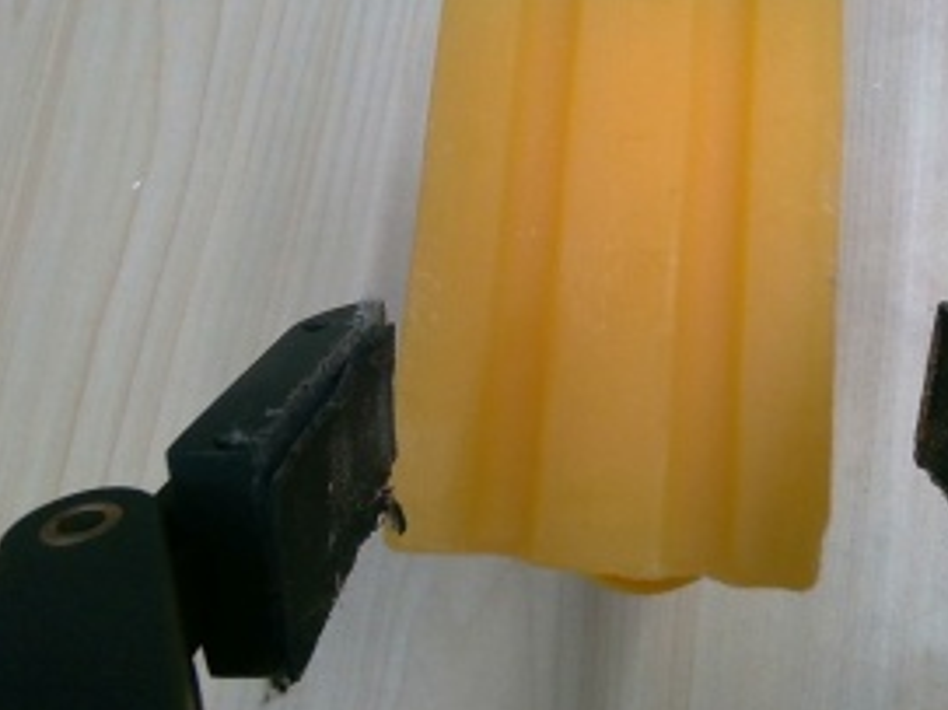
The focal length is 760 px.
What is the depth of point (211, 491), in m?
0.064
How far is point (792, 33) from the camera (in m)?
0.126
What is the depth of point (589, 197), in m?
0.124
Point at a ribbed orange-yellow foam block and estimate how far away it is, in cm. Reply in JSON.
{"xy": [613, 407], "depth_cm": 11.9}
